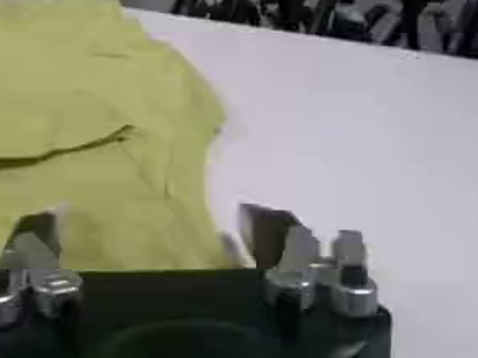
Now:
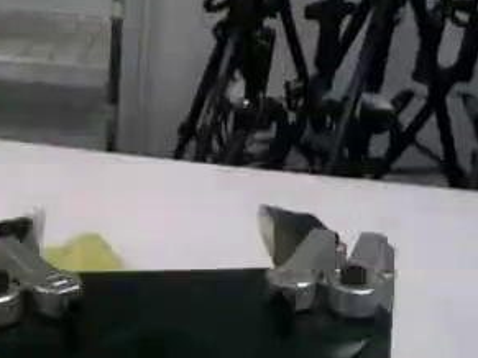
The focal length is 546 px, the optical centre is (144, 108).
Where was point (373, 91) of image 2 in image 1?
[347, 1]
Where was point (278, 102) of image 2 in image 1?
[252, 3]
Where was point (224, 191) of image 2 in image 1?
[168, 31]
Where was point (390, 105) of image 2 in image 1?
[362, 18]
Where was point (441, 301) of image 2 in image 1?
[340, 109]
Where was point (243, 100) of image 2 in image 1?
out of view
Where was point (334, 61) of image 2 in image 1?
out of view
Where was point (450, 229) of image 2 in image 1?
[368, 70]
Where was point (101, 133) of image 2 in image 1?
hidden
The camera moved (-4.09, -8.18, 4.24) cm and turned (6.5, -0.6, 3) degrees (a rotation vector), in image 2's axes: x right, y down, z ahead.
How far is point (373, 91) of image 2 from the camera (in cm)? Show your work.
Same point in image 1: (347, 1)
Lens distortion: small
Without the rotation = (347, 1) rotated by (-6.5, 0.6, -3) degrees = (346, 53)
Shift in y = 53 - 91 = -38 px
Pixels from centre = 53 - 108 = -55 px
Depth = (focal length * move down - pixels from centre * move ahead) / shift = (546 * (-8.18) - (-55) * 4.24) / (-38) = (-4466.28 - (-233.2)) / (-38) = -4233.08 / (-38) = 111.4 cm
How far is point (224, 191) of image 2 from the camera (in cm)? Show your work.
Same point in image 1: (168, 31)
Lens distortion: small
Without the rotation = (168, 31) rotated by (-6.5, 0.6, -3) degrees = (171, 92)
Shift in y = 92 - 191 = -99 px
Pixels from centre = 92 - 108 = -16 px
Depth = (focal length * move down - pixels from centre * move ahead) / shift = (546 * (-8.18) - (-16) * 4.24) / (-99) = (-4466.28 - (-67.84)) / (-99) = -4398.44 / (-99) = 44.4 cm
